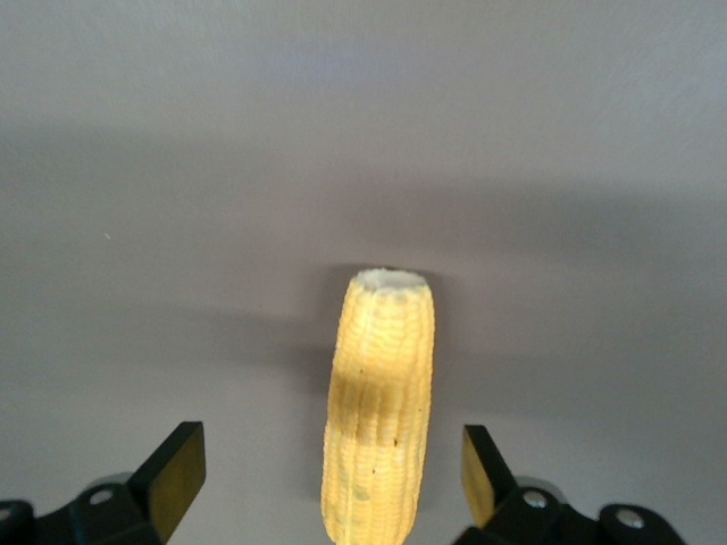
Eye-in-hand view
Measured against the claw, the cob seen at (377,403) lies right.
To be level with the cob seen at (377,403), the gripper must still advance 2.1 cm.
